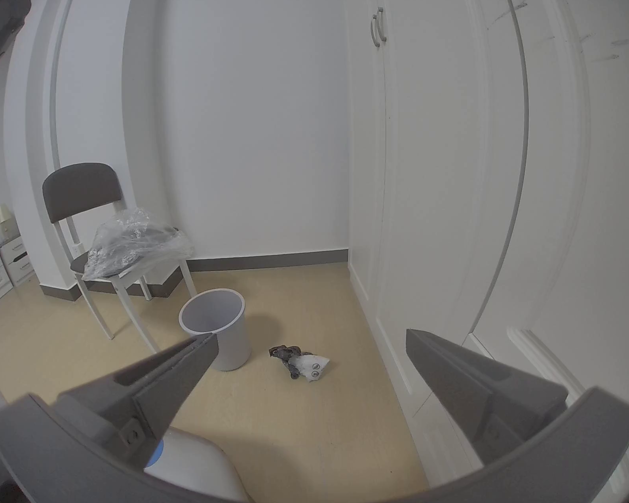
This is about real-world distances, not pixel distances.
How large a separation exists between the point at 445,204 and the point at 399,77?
319 millimetres

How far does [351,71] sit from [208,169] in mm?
881

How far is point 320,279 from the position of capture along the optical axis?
1.189m

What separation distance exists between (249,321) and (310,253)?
57.6 cm

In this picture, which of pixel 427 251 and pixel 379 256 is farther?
pixel 379 256

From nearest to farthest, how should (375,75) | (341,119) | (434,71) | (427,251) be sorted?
(434,71)
(427,251)
(375,75)
(341,119)

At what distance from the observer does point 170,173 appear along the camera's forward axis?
980 mm

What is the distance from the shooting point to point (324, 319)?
2.984 ft

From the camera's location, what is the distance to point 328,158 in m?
1.051

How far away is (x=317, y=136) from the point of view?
990 mm

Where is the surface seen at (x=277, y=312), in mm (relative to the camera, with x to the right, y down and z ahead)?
(-176, 295, 955)

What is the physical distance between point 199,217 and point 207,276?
0.386 metres

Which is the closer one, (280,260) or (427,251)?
(427,251)

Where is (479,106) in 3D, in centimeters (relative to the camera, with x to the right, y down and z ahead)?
(23.0, -19.2, 19.0)

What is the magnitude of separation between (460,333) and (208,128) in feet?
4.252

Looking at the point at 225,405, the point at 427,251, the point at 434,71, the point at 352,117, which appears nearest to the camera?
the point at 434,71

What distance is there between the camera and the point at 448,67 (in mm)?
213

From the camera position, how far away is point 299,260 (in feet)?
4.299

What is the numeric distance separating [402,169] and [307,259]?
944mm

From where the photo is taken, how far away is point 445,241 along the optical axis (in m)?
0.330

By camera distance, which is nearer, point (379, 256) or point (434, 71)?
point (434, 71)

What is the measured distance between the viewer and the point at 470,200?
0.841 feet

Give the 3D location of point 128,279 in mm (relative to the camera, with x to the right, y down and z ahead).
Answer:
(-611, 107, 522)
